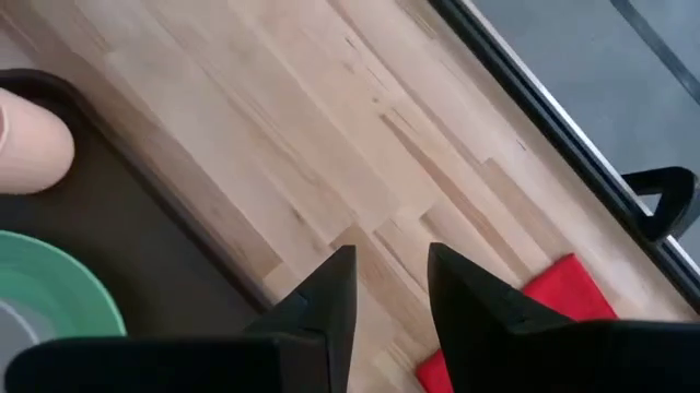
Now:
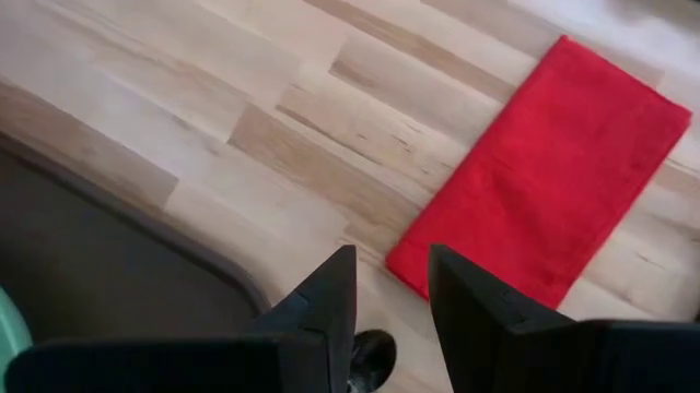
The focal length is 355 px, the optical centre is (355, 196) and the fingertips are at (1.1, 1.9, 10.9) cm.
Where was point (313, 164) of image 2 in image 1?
[385, 282]
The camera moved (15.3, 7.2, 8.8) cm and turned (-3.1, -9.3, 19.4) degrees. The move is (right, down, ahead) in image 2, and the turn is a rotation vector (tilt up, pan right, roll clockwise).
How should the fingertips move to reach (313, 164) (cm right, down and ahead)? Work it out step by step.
Same point in image 1: (385, 282)
Lens distortion: small
With the camera's turn undone = (385, 282) rotated by (3.1, 9.3, -19.4) degrees = (467, 240)
Disparity in x = 467 - 313 = 154 px
Pixels from centre = 467 - 355 = 112 px
Depth = (focal length * move right - pixels from centre * move ahead) / disparity = (355 * 15.3 - 112 * 8.8) / 154 = (5431.5 - 985.6) / 154 = 4445.9 / 154 = 28.9 cm
Right of the camera = (x - centre x) * depth / focal length = (313 - 355) * 28.9 / 355 = -3.4 cm
Down from the camera = (y - centre y) * depth / focal length = (164 - 196) * 28.9 / 355 = -2.6 cm
Offset = (right, down, depth) - fingertips = (-3.4, -2.6, 28.9) - (1.1, 1.9, 10.9) = (-4.5, -4.5, 18.0) cm
Between the fingers? no
